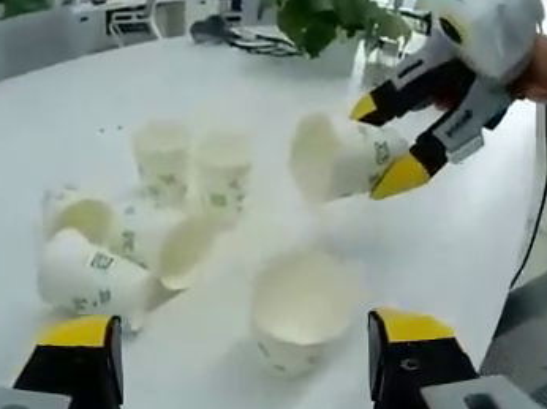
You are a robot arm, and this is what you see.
[request] With one ping from a sonar on the camera, would it pick up the echo off the leafy plant after the one off the paper cup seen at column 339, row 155?
[reply] Yes
[request] Subtracting the camera distance of the paper cup from that of the leafy plant, is the result negative or positive?
[reply] Positive
